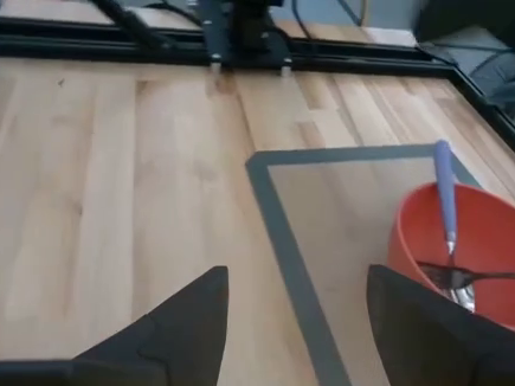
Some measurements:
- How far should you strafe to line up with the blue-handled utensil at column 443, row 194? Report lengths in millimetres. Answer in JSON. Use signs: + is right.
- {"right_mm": 148}
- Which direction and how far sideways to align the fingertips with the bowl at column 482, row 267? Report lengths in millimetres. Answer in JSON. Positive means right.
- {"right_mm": 201}
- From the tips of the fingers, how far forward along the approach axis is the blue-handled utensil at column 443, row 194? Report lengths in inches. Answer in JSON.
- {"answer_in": 9.2}
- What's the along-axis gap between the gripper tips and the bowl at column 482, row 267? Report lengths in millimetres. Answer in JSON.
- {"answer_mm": 238}
